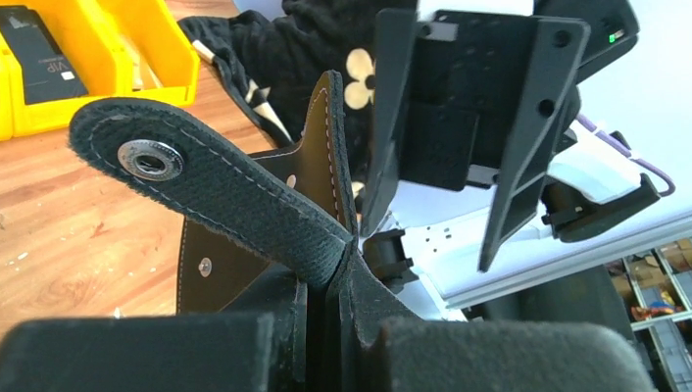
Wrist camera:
How far is pixel (294, 25) from where the picture was taken? Answer: ~689 mm
Could you figure out which of pixel (111, 334) and pixel (428, 27) is farther away? Answer: pixel (428, 27)
For this image, is pixel (387, 312) less than 60 mm away from the camera? Return a boolean. Answer: false
Checking: how far is pixel (79, 184) from my camera right now? Answer: ~437 mm
